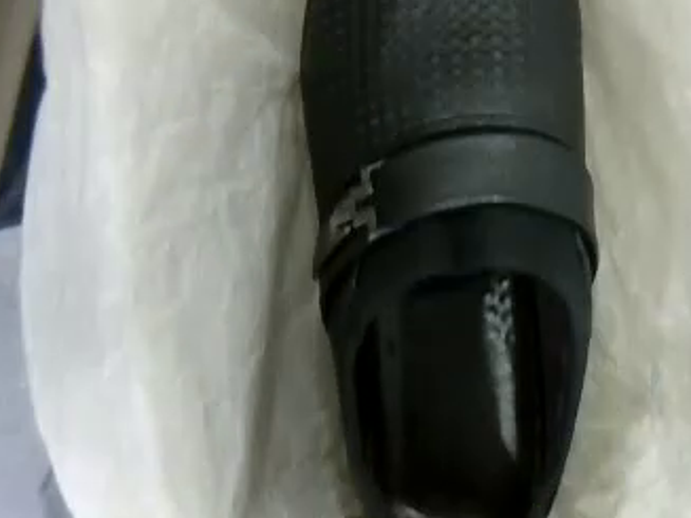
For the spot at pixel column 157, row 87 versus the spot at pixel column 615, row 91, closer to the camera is the spot at pixel column 157, row 87.
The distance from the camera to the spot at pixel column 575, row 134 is 212mm.
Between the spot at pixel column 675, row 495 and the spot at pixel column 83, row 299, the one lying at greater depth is the spot at pixel column 675, row 495.
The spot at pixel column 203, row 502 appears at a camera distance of 198mm.
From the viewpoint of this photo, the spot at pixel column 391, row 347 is 210mm away.
